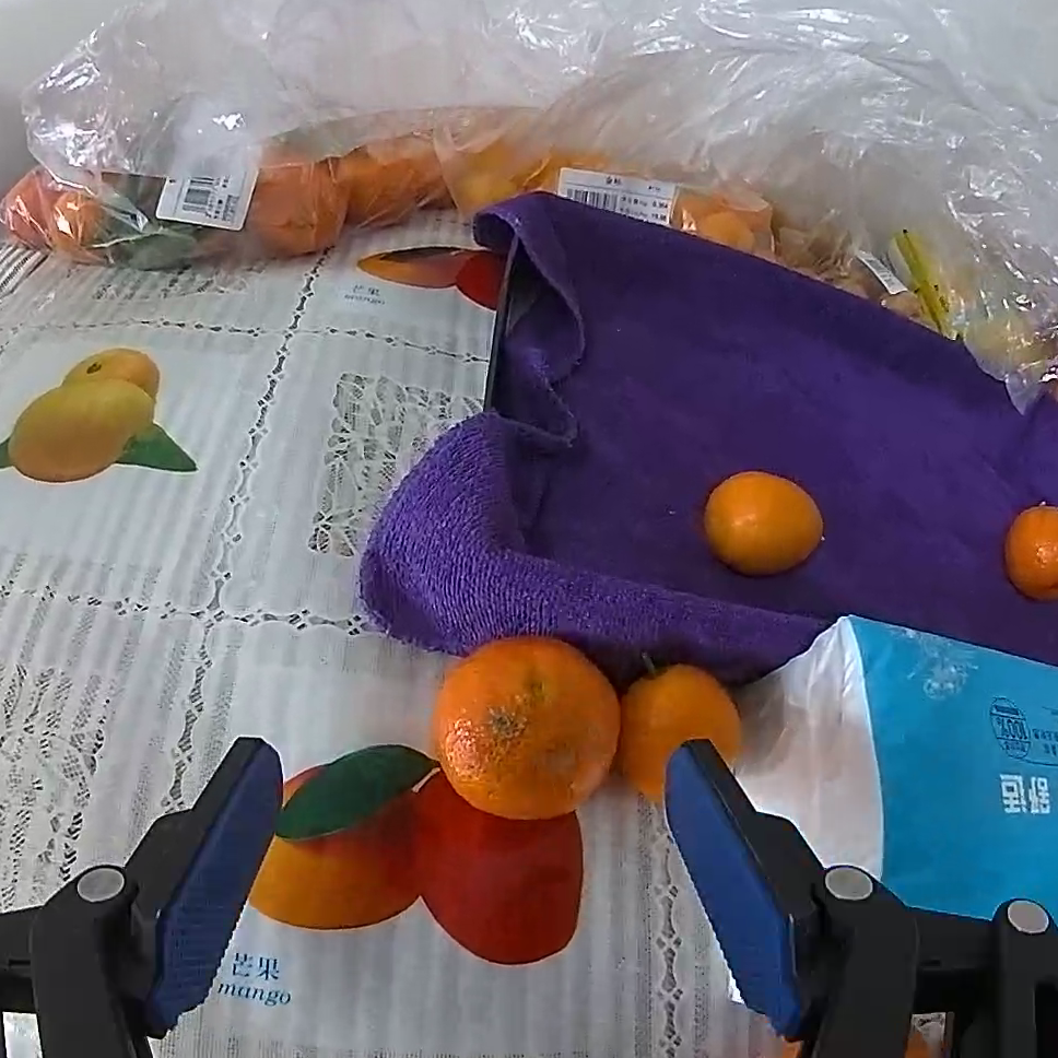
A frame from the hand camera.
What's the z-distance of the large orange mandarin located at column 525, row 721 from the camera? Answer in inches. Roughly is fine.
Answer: Around 5 inches.
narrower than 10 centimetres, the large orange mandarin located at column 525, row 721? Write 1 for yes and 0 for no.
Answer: 1
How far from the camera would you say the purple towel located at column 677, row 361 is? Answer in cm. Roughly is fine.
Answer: That's 26 centimetres.
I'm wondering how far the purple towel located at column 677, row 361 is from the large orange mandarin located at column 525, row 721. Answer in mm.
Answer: It's about 188 millimetres.
